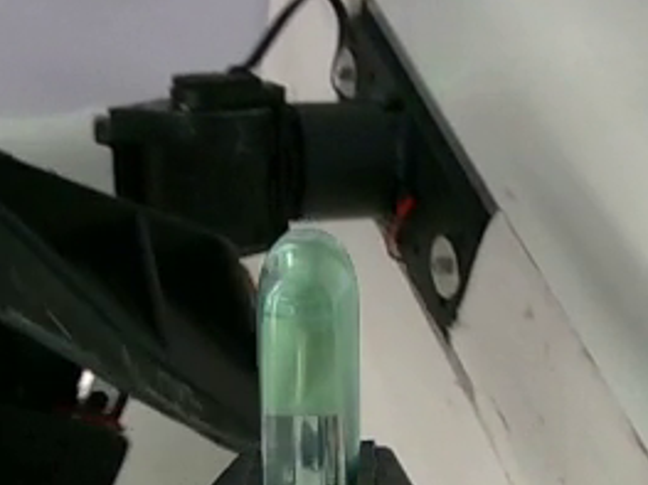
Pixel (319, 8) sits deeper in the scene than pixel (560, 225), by 266 mm.
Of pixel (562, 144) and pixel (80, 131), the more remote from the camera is pixel (80, 131).
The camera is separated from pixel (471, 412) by 470 mm.
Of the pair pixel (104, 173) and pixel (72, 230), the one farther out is pixel (104, 173).
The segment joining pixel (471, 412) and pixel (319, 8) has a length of 300 mm.
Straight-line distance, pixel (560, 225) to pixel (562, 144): 31 mm.
